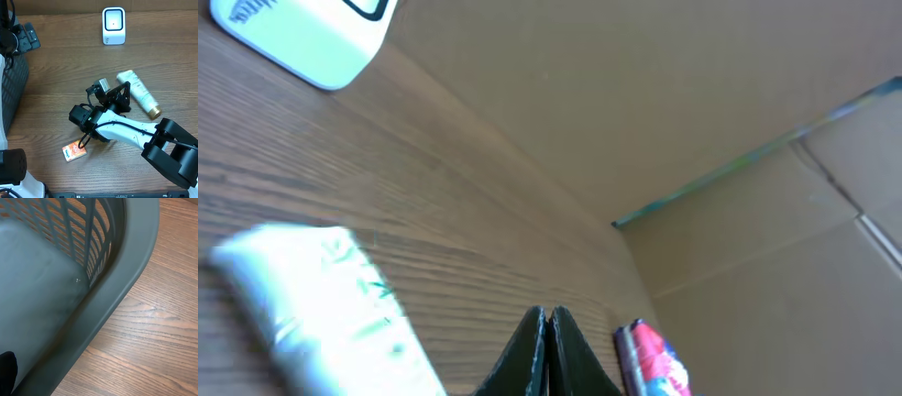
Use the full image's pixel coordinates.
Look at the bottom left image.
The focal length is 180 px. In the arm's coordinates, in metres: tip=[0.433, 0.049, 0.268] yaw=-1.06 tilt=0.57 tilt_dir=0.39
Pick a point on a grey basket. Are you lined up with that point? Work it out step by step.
Grey basket: pixel (118, 276)
Spot straight below the gripper: (97, 330)
Offset right in the image ≈ 0.004 m
Offset up in the image ≈ 0.042 m
Image right, in the arm's axes = (cos(yaw), sin(yaw)) = (cos(-1.06), sin(-1.06)) = (0.489, -0.872)
Image up, in the arm's axes = (-sin(yaw), cos(yaw)) = (0.872, 0.489)
Move = offset right · image right + offset up · image up = 0.004 · (0.489, -0.872) + 0.042 · (0.872, 0.489) = (0.039, 0.017) m
Target = tip + move = (0.433, 0.049) + (0.039, 0.017) = (0.472, 0.066) m
Distance to move = √(0.039² + 0.017²) = 0.043 m
Lined up (within 0.02 m)? 0.043 ≥ 0.02, so no
